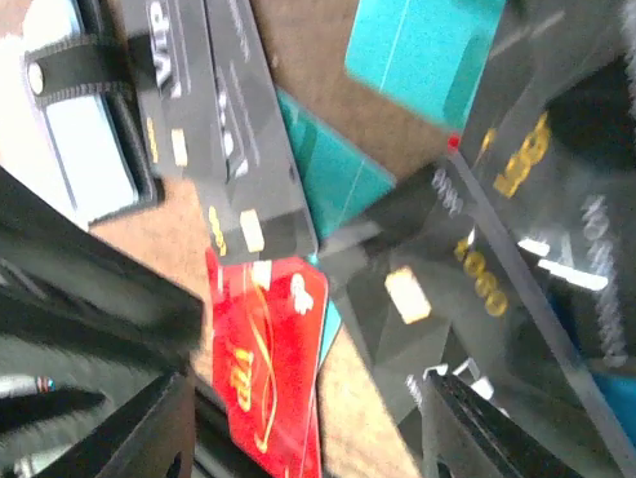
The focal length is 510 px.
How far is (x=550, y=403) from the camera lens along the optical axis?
0.10 metres

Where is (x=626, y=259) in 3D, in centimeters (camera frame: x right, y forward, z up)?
(4.7, 7.8, -0.3)

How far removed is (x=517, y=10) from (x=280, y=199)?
0.08m

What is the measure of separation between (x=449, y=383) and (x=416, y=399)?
4.0cm

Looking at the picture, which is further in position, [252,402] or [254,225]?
[252,402]

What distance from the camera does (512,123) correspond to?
0.08m

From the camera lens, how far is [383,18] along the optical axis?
99 mm

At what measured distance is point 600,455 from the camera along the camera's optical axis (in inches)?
3.63

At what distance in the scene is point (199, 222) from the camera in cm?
18.2

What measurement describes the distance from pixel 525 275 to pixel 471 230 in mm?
13

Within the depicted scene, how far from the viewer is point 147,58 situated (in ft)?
0.57

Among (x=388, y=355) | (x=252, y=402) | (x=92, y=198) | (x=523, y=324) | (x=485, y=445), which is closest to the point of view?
(x=485, y=445)

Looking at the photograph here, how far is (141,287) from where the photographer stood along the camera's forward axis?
4.05 inches

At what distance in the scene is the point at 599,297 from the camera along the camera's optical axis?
83 millimetres

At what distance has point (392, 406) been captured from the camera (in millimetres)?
135

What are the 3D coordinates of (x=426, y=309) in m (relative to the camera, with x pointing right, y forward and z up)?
(0.024, 0.115, -0.016)

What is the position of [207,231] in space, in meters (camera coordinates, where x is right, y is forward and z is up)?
(-0.040, 0.180, 0.003)

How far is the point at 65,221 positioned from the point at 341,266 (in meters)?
0.07

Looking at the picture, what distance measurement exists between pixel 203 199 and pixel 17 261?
7.9cm

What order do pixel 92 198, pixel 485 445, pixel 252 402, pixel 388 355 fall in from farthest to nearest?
1. pixel 92 198
2. pixel 252 402
3. pixel 388 355
4. pixel 485 445

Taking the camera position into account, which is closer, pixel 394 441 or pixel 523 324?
pixel 523 324

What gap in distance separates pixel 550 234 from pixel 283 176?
71 mm

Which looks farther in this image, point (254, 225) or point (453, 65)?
point (254, 225)
